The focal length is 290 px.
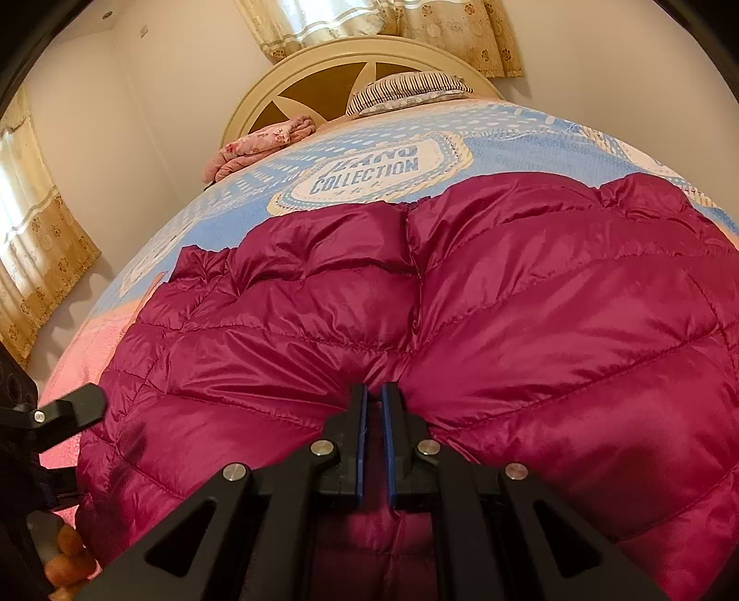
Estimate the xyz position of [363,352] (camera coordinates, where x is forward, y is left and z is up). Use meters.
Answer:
(0.124, 0.003, -0.015)

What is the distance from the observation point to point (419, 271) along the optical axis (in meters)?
0.145

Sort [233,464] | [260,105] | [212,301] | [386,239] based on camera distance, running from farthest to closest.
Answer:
1. [260,105]
2. [212,301]
3. [386,239]
4. [233,464]

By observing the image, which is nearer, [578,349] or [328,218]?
[578,349]

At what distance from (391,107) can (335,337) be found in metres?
1.340

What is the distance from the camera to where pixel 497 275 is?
11.2cm

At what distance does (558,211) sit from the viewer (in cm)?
11.7

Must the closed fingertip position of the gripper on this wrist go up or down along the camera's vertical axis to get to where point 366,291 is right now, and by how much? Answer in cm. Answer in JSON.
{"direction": "up", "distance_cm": 4.9}

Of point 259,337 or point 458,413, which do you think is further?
point 259,337

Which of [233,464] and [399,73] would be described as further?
[399,73]

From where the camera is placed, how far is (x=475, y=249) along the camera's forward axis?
0.408 ft

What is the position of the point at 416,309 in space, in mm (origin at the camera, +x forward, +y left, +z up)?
(133, -21, 4)

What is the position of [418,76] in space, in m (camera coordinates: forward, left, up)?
(0.984, -0.226, 1.150)

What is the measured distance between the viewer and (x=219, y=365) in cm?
12.0

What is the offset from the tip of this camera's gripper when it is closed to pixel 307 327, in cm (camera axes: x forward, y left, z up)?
(0.2, 3.1, 3.3)

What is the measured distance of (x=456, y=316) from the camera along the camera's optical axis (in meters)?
0.115

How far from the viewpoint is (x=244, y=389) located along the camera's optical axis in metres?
0.113

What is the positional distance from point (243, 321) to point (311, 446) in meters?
0.088

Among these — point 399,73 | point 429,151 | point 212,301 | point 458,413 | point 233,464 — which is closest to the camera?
point 233,464

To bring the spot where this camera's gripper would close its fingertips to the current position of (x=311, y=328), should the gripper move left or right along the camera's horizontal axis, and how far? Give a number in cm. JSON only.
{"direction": "left", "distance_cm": 2.9}

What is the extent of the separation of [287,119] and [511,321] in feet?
6.002

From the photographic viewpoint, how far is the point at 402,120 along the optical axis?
736 mm

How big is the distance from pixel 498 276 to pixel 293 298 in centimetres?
10.0

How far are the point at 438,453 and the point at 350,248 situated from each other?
0.112 metres

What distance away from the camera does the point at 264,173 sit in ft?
2.260

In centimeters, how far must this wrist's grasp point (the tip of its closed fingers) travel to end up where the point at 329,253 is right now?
8.0

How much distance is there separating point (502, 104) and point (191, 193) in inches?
84.75
